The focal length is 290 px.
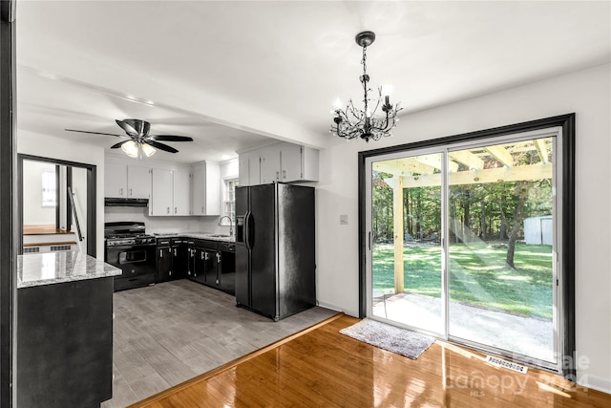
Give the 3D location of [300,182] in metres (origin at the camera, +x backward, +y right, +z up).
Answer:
(-4.28, -0.08, 0.32)

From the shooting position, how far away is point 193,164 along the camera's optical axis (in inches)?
250

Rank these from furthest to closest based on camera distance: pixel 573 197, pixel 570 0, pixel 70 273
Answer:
pixel 573 197 > pixel 70 273 > pixel 570 0

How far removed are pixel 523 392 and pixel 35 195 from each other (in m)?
8.23

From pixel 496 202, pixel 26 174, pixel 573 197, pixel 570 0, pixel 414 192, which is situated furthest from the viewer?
pixel 26 174

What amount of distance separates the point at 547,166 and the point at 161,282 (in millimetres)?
5949

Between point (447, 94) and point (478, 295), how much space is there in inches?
80.3

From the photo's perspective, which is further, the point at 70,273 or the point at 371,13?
the point at 70,273

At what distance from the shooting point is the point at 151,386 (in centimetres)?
227

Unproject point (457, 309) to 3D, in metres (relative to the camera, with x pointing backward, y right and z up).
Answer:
(-3.08, 1.61, -1.11)

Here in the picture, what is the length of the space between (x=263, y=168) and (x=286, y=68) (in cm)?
238

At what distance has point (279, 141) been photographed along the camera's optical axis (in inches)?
170

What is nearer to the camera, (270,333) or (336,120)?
(336,120)

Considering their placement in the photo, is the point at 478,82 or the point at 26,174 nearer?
the point at 478,82

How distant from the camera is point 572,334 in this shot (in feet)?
7.75

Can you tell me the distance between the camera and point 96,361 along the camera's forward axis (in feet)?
6.55

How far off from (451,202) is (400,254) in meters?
0.87

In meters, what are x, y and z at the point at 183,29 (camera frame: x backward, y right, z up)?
(-1.78, -0.74, 1.06)

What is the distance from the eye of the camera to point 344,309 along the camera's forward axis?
3922 millimetres

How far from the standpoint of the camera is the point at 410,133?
335cm

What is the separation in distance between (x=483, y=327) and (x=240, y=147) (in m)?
4.03

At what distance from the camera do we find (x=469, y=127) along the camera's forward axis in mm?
2926

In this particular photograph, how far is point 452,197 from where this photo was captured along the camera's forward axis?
3133 millimetres
